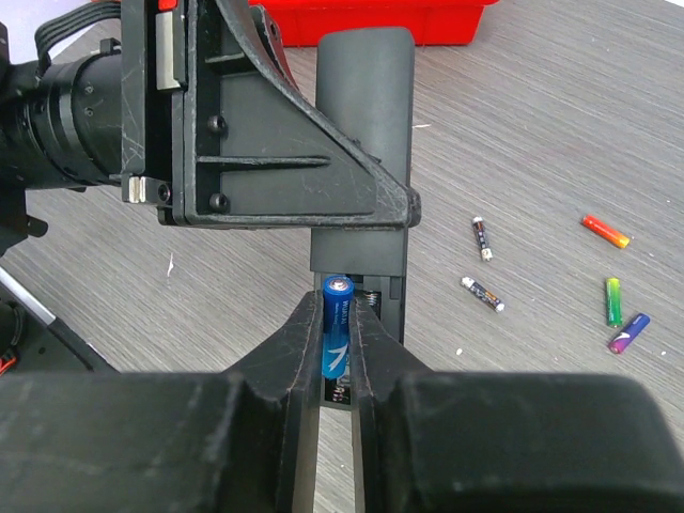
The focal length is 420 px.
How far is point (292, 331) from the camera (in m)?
0.107
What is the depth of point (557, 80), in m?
0.464
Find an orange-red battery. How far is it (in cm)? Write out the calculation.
Location: (590, 221)
Edges: (585, 218), (626, 244)
Size in the image = √((626 − 585)² + (244 − 218)²) = 49 px
Physical size ≈ 4.2 cm
Depth = focal length × physical size ÷ size in the image = 420 × 4.2 ÷ 49 = 36.0 cm
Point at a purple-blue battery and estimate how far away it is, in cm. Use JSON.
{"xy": [631, 331], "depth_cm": 35.1}
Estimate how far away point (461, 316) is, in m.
0.370
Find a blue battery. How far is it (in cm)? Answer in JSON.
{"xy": [338, 288], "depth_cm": 13.9}
